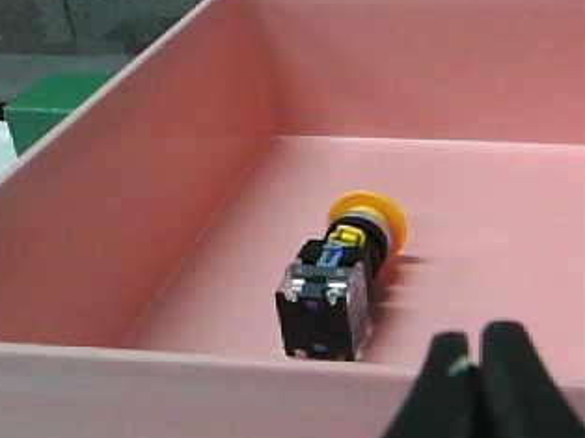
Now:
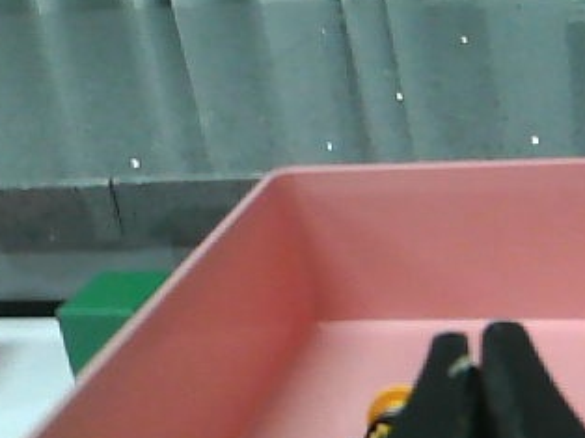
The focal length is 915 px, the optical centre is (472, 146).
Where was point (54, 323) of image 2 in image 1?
[4, 124]
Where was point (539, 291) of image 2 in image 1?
[508, 113]
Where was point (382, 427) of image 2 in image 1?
[343, 228]
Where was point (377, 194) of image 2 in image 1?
[344, 5]
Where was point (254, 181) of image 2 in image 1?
out of view
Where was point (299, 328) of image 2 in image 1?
[260, 141]
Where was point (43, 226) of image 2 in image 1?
out of view
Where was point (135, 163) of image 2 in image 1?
out of view
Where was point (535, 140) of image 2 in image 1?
out of view
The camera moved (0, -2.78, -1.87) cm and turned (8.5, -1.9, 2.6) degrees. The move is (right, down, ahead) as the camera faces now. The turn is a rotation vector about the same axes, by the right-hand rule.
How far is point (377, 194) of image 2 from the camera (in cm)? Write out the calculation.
In image 1: (344, 5)
Lens distortion: small
Without the rotation = (344, 5) rotated by (-8.5, 1.9, -2.6) degrees = (373, 147)
Parallax in y = 147 − 194 = -47 px
Pixels from centre = 147 − 146 = 1 px
Depth = (focal length × move down − pixels from centre × move ahead) / parallax = (915 × (-2.78) − 1 × (-1.87)) / (-47) = (-2543.7 − (-1.87)) / (-47) = -2541.83 / (-47) = 54.1 cm
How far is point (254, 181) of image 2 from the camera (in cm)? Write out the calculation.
In image 1: out of view, so can't triangulate
Depth ≈ 56.5 cm
